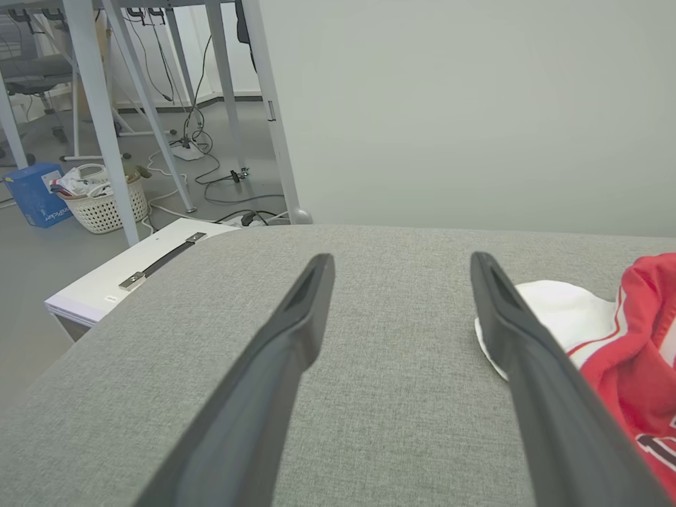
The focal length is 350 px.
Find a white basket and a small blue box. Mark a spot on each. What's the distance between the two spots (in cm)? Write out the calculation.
White basket: pixel (94, 211), depth ≈ 111.2 cm
Small blue box: pixel (28, 182), depth ≈ 113.1 cm
Difference in the image plane ≈ 28.8 cm
Depth difference = 113.1 - 111.2 = 1.9 cm
Distance = sqrt(difference in the image plane^2 + depth difference^2) = sqrt(28.8^2 + 1.9^2) = 28.9 cm
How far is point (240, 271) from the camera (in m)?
0.346
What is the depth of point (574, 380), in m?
0.064
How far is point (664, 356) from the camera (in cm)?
19.7
